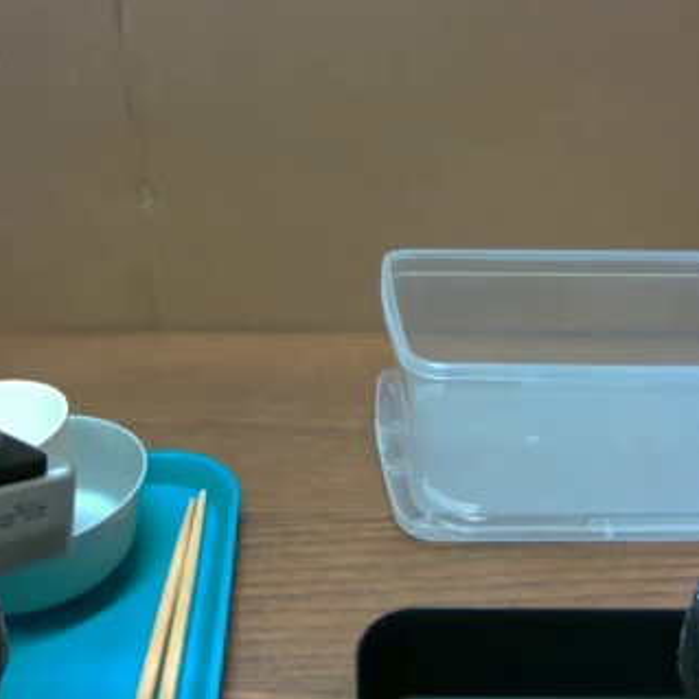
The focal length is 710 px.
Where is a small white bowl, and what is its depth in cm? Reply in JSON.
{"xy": [47, 583], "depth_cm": 32.3}
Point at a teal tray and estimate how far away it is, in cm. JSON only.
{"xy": [66, 697], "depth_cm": 29.2}
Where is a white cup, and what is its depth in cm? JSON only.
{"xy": [23, 404], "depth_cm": 33.5}
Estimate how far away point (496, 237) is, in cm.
60.8
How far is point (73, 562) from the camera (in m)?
0.33
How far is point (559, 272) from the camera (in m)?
0.49
